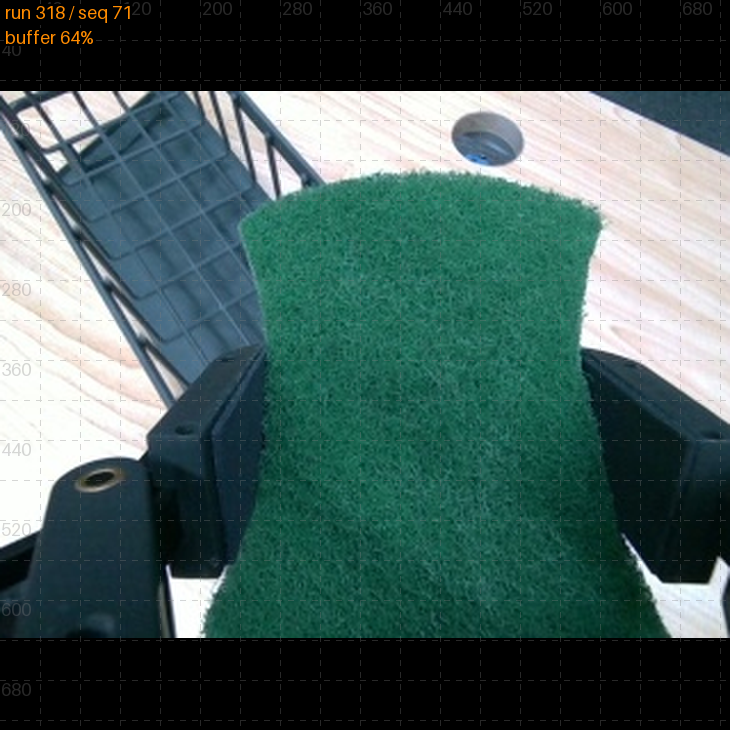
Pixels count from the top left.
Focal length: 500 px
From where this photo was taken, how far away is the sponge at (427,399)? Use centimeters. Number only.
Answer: 8.5
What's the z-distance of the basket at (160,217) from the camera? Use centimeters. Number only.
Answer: 25.0
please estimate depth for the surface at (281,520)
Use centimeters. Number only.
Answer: 8.3
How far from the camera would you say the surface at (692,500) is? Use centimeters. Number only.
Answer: 6.8
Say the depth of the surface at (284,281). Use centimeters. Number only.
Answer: 9.5
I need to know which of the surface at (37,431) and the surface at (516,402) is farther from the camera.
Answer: surface at (37,431)
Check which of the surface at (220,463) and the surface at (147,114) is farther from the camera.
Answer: surface at (147,114)
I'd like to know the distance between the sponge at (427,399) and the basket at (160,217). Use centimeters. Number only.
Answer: 21.5
